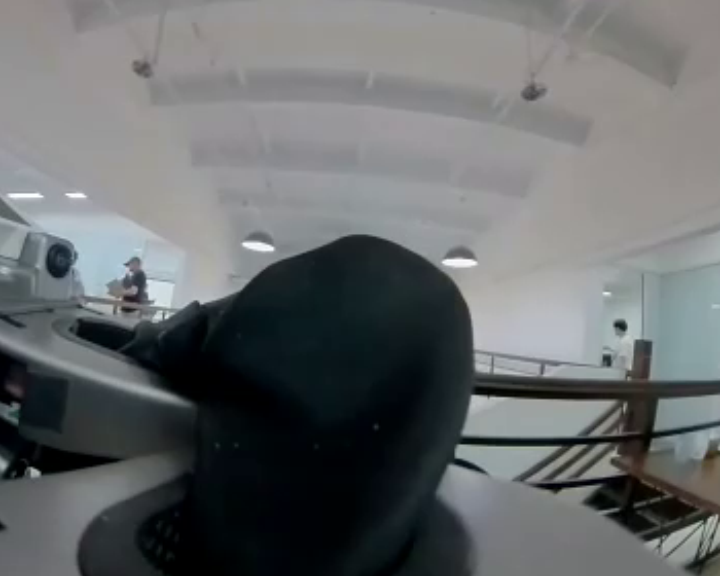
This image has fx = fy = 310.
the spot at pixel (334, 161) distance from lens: 443 centimetres.
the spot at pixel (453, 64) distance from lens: 263 centimetres.
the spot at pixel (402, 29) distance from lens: 222 centimetres.
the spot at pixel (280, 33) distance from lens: 228 centimetres.
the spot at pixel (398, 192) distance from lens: 495 centimetres.
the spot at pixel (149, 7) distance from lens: 160 centimetres.
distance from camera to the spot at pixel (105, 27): 167 centimetres.
